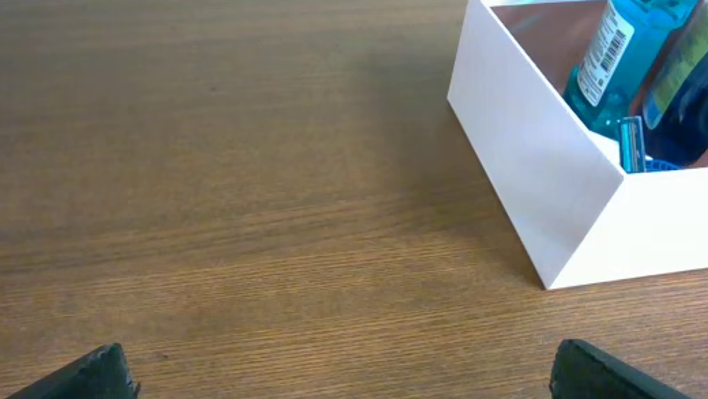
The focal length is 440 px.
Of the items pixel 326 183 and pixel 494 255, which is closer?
pixel 494 255

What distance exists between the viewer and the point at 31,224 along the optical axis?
0.281m

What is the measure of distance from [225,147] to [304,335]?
16.6 cm

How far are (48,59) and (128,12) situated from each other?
0.106 m

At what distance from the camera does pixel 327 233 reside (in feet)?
0.918

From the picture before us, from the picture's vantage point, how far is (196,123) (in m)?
0.353

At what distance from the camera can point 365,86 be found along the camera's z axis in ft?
1.288

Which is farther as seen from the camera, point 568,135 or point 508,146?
point 508,146

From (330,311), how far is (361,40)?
0.302 meters

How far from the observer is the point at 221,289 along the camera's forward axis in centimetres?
25.1

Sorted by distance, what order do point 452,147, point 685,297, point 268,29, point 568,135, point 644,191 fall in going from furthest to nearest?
point 268,29, point 452,147, point 685,297, point 568,135, point 644,191

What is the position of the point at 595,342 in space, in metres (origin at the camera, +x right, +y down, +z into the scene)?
(0.128, 0.076, 0.233)

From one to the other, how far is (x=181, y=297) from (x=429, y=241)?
15.0cm

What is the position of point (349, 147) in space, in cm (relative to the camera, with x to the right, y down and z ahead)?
(-0.4, -3.9, 33.7)

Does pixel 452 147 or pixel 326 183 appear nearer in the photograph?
pixel 326 183

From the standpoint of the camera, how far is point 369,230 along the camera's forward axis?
0.925ft

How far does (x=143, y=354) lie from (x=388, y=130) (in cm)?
23.0

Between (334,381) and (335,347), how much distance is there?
0.058 feet

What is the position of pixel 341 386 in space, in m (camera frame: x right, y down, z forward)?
(-0.006, 0.092, 0.216)

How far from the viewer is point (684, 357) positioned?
0.229 meters

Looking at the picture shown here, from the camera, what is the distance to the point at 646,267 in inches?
9.91

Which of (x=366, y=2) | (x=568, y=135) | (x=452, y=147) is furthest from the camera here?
(x=366, y=2)

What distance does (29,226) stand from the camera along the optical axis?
28.0cm
